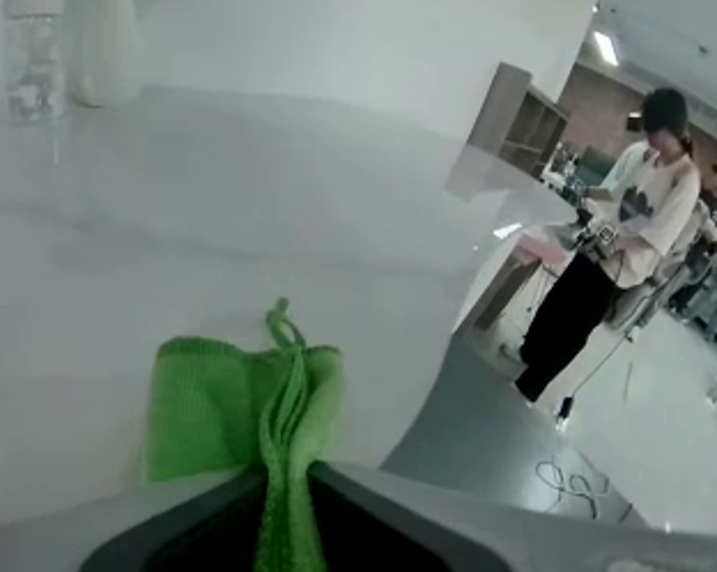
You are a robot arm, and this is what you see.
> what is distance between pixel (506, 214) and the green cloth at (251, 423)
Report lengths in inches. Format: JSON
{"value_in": 18.5}
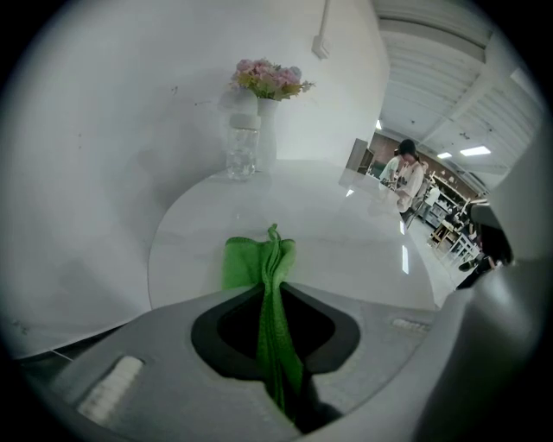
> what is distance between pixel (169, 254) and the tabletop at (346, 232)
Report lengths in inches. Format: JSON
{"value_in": 10.3}
